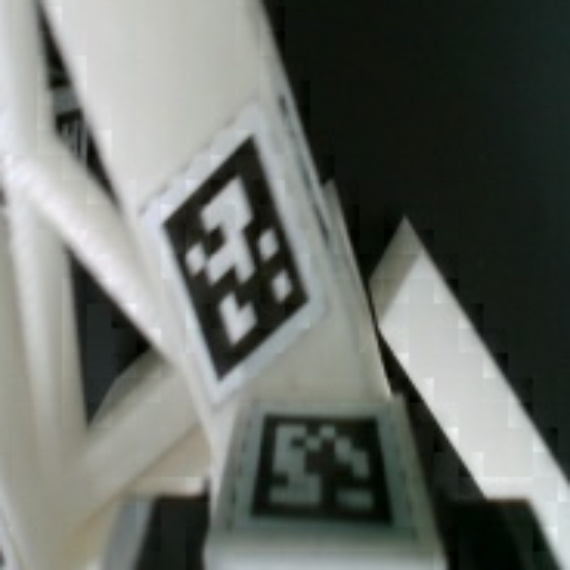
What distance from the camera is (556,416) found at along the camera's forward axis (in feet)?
0.65

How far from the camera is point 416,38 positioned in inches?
7.01

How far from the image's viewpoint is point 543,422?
0.20m

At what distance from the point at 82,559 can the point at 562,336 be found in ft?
0.58

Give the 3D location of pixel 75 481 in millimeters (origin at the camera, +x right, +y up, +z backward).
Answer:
(-45, -24, -107)

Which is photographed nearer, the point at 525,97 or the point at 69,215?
the point at 69,215

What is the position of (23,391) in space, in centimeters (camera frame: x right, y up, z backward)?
(-5.4, -1.2, -10.2)

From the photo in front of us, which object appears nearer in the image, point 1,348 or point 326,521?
point 326,521

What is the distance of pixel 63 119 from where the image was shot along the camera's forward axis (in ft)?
0.61

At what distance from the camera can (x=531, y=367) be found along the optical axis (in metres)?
0.20

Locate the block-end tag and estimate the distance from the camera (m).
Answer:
[317,466], 0.073 m

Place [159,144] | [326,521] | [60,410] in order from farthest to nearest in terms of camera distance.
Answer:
[60,410] > [159,144] > [326,521]

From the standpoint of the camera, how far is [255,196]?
85 millimetres

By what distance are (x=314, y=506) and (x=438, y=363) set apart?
108mm

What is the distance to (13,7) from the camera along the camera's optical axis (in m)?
0.09

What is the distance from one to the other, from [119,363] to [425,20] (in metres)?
0.14

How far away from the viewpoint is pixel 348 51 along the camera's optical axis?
0.18 meters
